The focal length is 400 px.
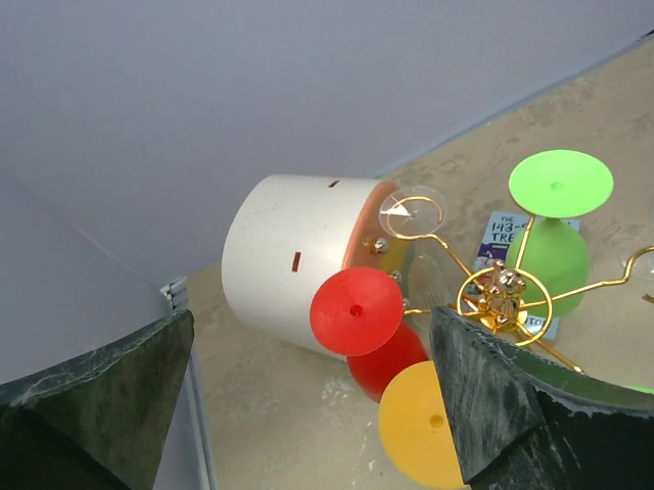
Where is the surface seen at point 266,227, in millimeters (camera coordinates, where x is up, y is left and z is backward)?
(25, 78, -470)

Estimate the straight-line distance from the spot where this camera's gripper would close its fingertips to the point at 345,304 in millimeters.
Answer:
172

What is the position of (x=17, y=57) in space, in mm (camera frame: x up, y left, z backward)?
(233, 384, -482)

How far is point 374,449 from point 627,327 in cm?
37.7

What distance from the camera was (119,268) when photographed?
71.8cm

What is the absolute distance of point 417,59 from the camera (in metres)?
0.683

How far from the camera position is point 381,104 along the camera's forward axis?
28.26 inches

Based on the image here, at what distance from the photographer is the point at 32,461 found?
68 millimetres

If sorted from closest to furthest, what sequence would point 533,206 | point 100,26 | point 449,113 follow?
point 533,206 → point 100,26 → point 449,113

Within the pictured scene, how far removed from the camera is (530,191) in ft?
1.067

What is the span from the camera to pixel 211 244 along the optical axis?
0.792 metres

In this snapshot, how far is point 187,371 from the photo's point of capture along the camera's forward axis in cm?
70.1

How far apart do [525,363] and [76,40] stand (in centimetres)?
61.5

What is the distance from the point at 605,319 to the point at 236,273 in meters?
0.498

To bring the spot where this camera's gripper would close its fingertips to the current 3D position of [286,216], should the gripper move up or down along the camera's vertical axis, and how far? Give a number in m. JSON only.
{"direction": "up", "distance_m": 0.062}

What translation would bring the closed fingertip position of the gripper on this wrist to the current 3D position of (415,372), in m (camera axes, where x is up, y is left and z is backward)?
(-0.058, -0.064, -0.117)

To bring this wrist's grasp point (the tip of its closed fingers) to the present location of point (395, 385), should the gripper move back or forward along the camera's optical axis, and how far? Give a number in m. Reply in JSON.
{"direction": "forward", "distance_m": 0.116}

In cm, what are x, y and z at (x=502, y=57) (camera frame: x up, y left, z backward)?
(36.0, -32.1, -74.3)

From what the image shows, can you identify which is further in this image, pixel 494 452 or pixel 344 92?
pixel 344 92

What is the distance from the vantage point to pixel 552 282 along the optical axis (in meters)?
0.379

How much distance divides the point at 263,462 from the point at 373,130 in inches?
23.20

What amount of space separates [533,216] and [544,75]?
0.654 metres

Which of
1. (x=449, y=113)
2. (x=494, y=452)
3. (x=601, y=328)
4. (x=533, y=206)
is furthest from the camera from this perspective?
(x=449, y=113)

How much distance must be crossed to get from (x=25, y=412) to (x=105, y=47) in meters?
0.581

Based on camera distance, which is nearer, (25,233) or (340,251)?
(340,251)

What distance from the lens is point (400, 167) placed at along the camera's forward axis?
80.8 centimetres

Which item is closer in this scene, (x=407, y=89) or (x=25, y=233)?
(x=25, y=233)
